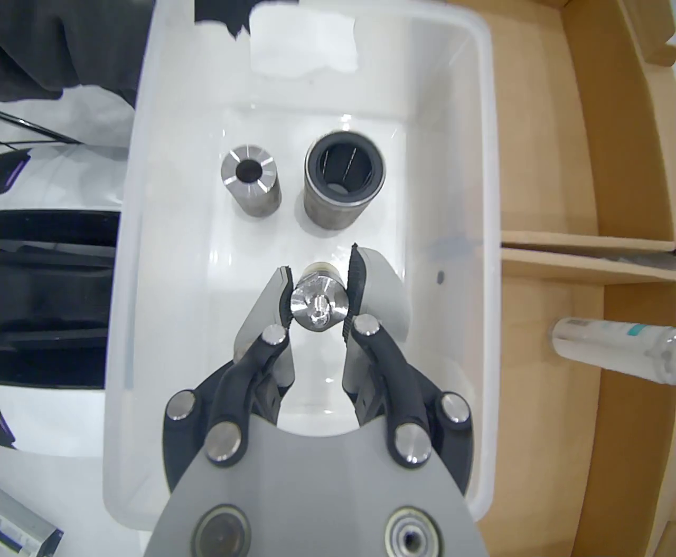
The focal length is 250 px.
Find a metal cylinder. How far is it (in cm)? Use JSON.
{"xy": [344, 163], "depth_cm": 18.0}
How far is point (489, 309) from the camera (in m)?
0.132
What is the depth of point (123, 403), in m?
0.113
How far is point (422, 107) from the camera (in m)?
0.212
